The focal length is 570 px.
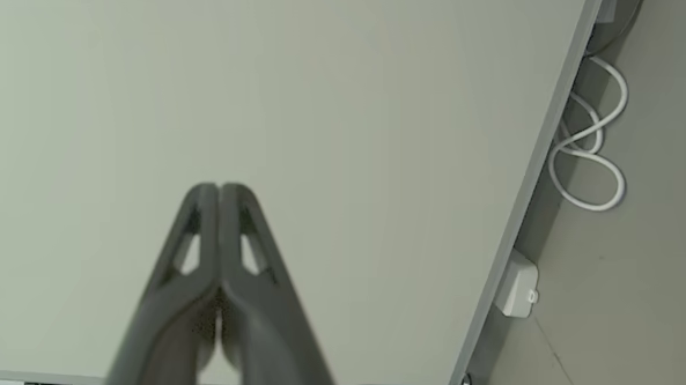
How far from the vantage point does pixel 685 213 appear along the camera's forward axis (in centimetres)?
68.8

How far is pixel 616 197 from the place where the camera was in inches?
31.27

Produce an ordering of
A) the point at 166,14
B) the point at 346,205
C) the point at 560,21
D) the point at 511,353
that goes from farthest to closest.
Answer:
the point at 511,353 → the point at 346,205 → the point at 560,21 → the point at 166,14

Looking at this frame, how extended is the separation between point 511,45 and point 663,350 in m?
0.390

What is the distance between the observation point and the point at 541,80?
77.6cm

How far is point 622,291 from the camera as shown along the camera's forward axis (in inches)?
30.57

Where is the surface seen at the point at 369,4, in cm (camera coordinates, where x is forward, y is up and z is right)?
(68.3, 22.5, 3.0)

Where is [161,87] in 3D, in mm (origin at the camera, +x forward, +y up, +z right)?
(686, 135, -229)

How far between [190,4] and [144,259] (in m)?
0.386

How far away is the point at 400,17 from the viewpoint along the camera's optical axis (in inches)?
27.49

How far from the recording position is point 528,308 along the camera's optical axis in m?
0.973

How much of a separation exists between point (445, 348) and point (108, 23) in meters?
0.748

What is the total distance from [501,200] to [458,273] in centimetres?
13.6

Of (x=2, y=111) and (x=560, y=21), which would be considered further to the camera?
(x=560, y=21)

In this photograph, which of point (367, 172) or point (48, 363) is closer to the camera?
point (367, 172)

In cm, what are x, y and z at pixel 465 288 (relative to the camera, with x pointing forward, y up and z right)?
(94.7, -14.9, 18.6)

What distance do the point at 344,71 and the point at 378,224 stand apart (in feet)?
0.804

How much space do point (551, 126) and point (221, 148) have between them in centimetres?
43.9

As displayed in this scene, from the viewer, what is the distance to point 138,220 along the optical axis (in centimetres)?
78.1

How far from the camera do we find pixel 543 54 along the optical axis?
0.759m

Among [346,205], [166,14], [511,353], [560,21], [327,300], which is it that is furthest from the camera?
[511,353]

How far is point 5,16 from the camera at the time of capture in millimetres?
604

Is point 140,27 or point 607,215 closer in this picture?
point 140,27
